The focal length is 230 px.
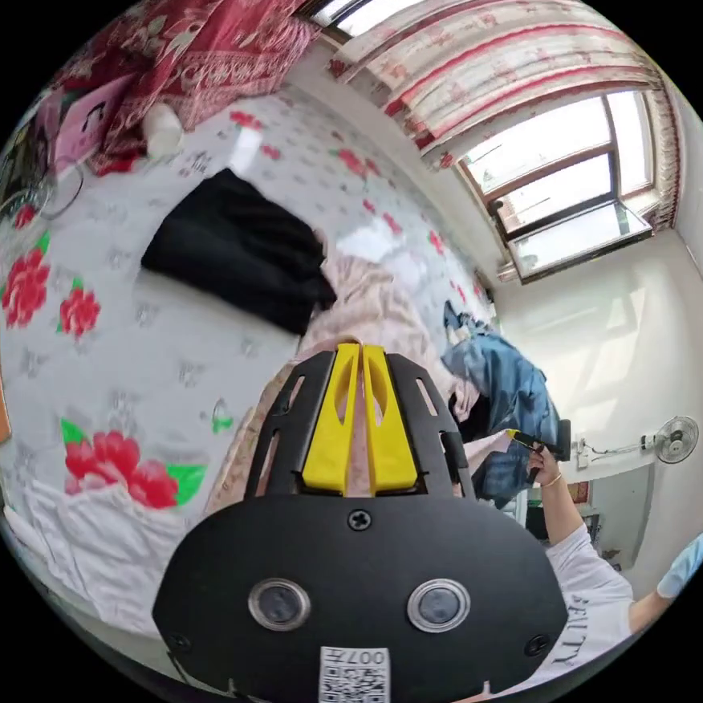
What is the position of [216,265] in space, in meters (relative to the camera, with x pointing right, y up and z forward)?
(-0.239, 0.149, 0.339)

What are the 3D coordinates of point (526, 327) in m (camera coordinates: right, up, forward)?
(1.887, 0.256, 1.972)

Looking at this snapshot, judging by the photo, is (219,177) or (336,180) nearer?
(219,177)

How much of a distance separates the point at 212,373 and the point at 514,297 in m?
2.825

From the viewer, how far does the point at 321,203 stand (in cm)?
66.3

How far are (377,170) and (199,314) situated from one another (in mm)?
1305

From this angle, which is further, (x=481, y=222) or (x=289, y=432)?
(x=481, y=222)

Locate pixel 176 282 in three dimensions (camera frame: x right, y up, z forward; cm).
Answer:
(-32.0, 12.1, 32.7)

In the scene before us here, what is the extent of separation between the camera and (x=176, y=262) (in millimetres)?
302

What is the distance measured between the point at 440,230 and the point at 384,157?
72.3 centimetres

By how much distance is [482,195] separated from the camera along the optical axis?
149.2cm

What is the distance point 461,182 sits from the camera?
1.259 meters

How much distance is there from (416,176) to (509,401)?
5.188 ft

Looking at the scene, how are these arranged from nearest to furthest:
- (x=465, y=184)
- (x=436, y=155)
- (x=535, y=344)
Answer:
(x=436, y=155) → (x=465, y=184) → (x=535, y=344)

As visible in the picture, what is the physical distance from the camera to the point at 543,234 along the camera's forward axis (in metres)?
1.605

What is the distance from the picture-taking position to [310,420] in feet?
0.259

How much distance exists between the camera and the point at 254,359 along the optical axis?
1.343 feet

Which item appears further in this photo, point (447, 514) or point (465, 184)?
point (465, 184)

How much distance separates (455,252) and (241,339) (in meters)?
1.888

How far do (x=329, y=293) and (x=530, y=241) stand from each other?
2483 millimetres

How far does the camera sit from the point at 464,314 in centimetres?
126.8

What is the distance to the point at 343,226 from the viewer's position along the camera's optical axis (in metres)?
0.716

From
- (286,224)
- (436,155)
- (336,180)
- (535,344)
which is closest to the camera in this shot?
(286,224)
